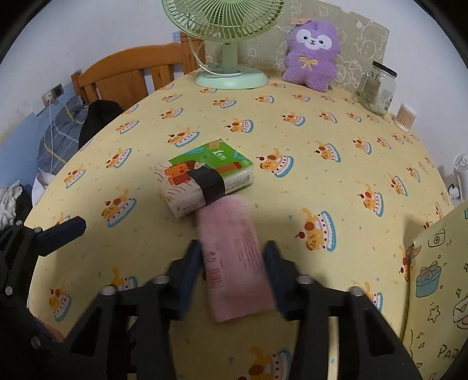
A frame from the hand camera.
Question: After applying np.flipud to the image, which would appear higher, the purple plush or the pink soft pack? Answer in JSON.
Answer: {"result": "the pink soft pack"}

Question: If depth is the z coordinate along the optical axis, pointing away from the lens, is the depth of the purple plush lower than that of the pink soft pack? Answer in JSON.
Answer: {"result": "no"}

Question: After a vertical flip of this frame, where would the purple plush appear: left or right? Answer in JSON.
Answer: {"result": "right"}

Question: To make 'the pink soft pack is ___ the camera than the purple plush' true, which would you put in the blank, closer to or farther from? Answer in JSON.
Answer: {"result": "closer to"}

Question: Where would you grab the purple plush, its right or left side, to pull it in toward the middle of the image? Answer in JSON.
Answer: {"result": "left"}

